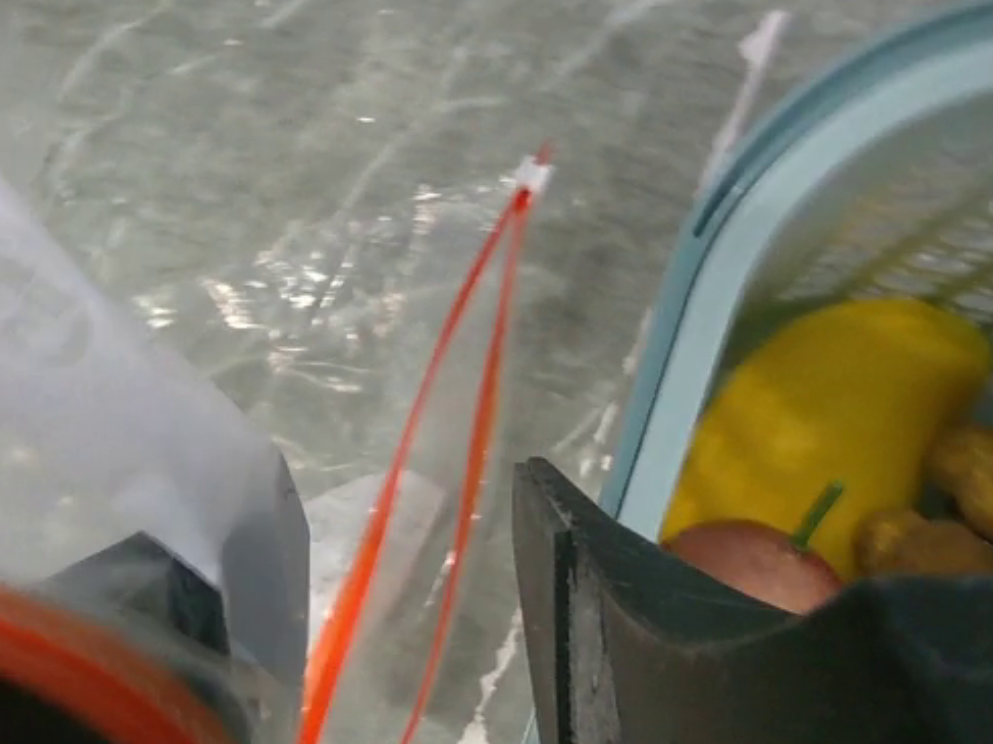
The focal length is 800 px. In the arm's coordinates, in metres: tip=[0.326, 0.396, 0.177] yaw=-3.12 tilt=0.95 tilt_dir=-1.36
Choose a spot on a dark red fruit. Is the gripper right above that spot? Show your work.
Dark red fruit: pixel (745, 553)
Going straight down, the gripper lands at: (535, 438)
Offset right in the image ≈ 0.064 m
Offset up in the image ≈ -0.024 m
Image right, in the arm's axes = (cos(yaw), sin(yaw)) = (cos(-3.12), sin(-3.12)) = (-1.000, -0.022)
Image up, in the arm's axes = (-sin(yaw), cos(yaw)) = (0.022, -1.000)
Move = offset right · image right + offset up · image up = 0.064 · (-1.000, -0.022) + (-0.024) · (0.022, -1.000) = (-0.065, 0.023) m
Goal = tip + move = (0.326, 0.396) + (-0.065, 0.023) = (0.261, 0.419) m
Distance to move = √((-0.065)² + 0.023²) = 0.069 m
Lined up (within 0.02 m)? 0.069 ≥ 0.02, so no
